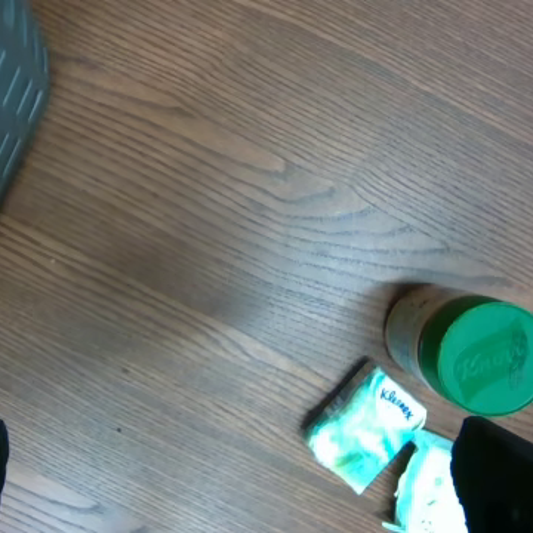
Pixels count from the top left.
To reach the jar, the hand has to go right.
Along where the gripper points, the separation between its tips and the jar is 15 centimetres.
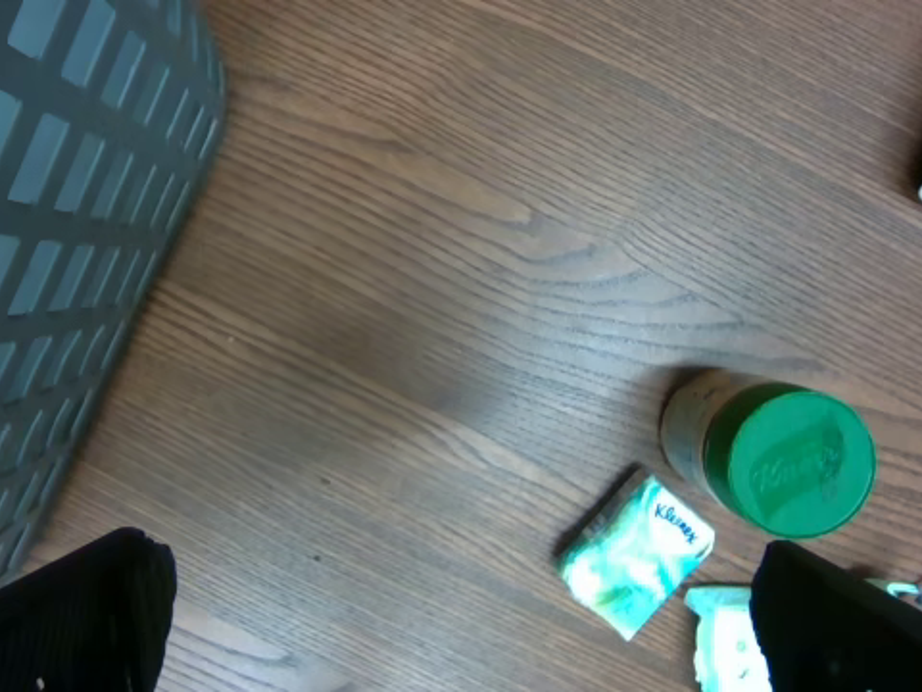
To reach the jar, the hand has to go right.
Along where the gripper points, the separation between its tips and the jar is 15 centimetres.
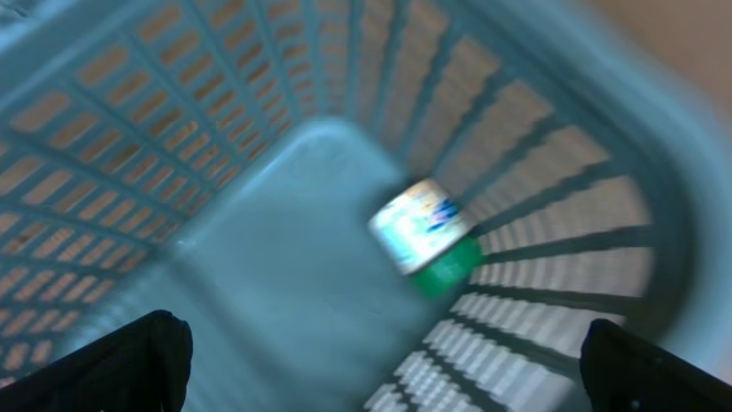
To reach the grey basket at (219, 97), the hand has to go left.
Along where the gripper points, the separation between its tips and the grey basket is 22 centimetres.
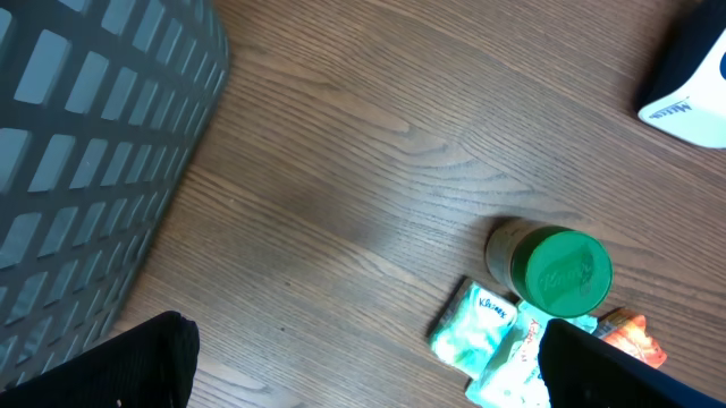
To reach the jar, the hand has to go right.
Along where the gripper points, the separation between its tips and the grey basket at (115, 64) is 10 centimetres.
